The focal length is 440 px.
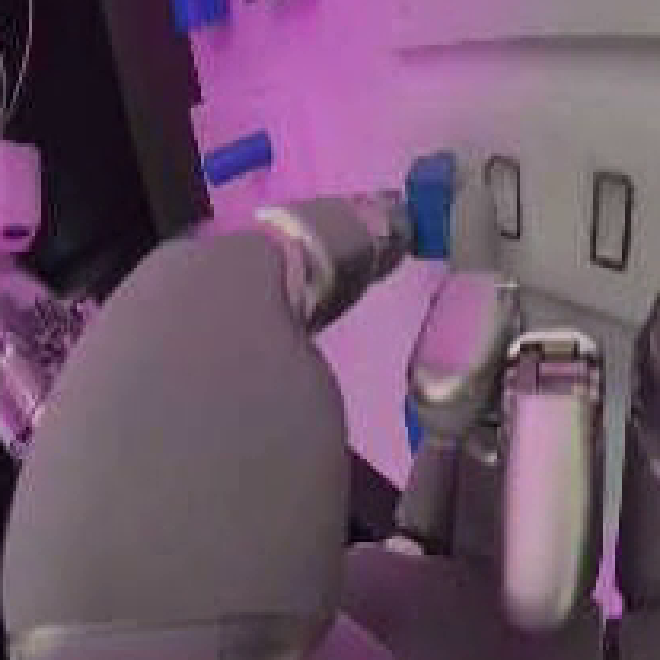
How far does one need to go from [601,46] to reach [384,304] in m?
0.143

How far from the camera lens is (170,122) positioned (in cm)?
39.4

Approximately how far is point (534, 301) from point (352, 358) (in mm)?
143

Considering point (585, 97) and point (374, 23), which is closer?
point (585, 97)

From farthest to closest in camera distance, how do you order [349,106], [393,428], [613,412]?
[393,428], [349,106], [613,412]

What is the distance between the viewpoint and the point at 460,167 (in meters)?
0.139

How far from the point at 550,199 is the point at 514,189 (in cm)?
1.2

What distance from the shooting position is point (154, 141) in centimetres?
46.0

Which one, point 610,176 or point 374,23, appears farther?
point 374,23

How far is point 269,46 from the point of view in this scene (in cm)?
21.0

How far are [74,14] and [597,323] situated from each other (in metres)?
0.679

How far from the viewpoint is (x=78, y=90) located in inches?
20.45

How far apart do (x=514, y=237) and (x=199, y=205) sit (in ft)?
1.110

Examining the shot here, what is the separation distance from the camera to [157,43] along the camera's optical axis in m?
0.355

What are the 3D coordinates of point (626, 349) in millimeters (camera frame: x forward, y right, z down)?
(114, 93, 6)

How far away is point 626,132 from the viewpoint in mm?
90

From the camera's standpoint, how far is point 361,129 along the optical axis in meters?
0.176

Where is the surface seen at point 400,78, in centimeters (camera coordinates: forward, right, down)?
(15.0, 2.6, -7.7)

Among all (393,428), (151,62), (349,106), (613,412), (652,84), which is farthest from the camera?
(151,62)

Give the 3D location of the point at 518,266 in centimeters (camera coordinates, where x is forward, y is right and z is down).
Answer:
(13.6, 6.4, -1.7)

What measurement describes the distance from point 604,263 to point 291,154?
0.525 feet

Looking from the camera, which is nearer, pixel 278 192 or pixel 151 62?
pixel 278 192

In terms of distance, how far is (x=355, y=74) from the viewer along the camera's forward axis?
168mm
